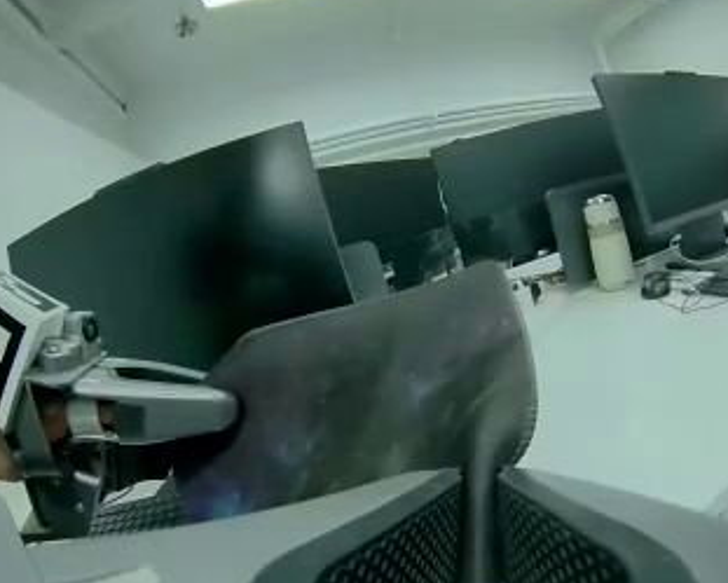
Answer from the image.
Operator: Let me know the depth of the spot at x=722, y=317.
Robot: 327 mm
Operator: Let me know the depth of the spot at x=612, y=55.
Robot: 2991 mm
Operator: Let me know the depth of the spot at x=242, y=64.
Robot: 3074 mm
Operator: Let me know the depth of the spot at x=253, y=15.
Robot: 2890 mm
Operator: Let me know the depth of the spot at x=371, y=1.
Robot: 2855 mm
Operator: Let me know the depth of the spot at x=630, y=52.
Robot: 2725 mm
